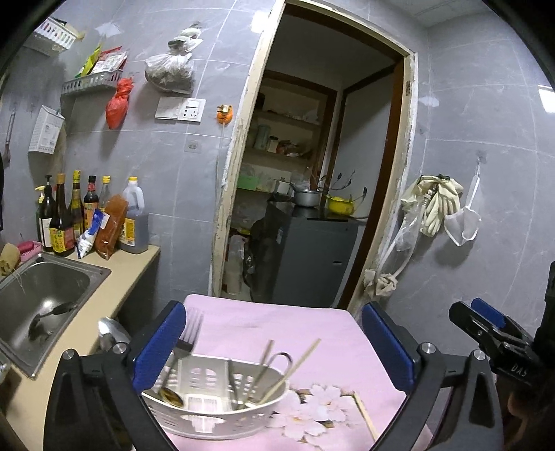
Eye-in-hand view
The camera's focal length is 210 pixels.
- distance from camera to the pink cloth seen at (x=278, y=326): 0.471 m
- the spot at pixel (x=217, y=87) depth from viewpoint: 0.569 m
- viewer distance to the spot at pixel (x=318, y=255): 1.281 m
- greater camera distance (the spot at pixel (x=361, y=403), the spot at pixel (x=377, y=108)): the spot at pixel (x=377, y=108)
- the spot at pixel (x=294, y=316) camera range: 0.525 m
- camera range to the spot at pixel (x=452, y=284): 0.591 m
